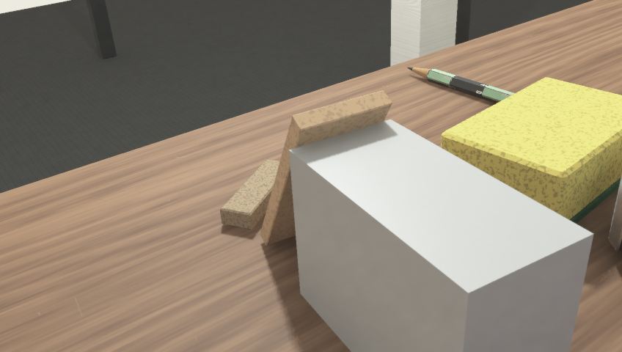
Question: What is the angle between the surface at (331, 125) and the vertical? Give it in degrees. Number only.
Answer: 29

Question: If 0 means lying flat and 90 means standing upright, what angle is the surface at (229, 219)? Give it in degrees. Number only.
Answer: 90

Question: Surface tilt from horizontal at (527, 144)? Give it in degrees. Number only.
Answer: 0

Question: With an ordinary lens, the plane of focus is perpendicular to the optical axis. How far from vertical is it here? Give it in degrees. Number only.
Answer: 29

